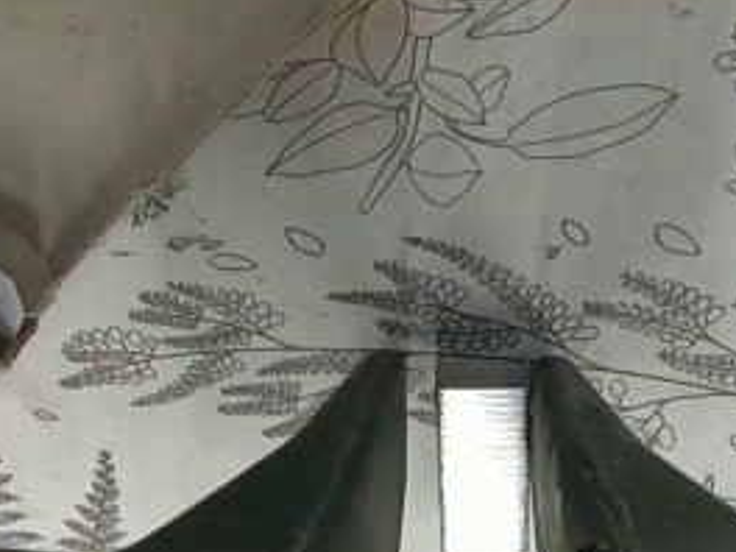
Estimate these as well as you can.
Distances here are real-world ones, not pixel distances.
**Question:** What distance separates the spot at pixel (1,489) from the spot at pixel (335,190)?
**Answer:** The vector from the spot at pixel (1,489) to the spot at pixel (335,190) has a length of 0.074 meters.

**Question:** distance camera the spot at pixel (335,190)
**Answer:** From the lens, the spot at pixel (335,190) is about 0.138 meters away.

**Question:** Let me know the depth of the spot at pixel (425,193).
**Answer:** The scene depth at the spot at pixel (425,193) is 0.137 meters.

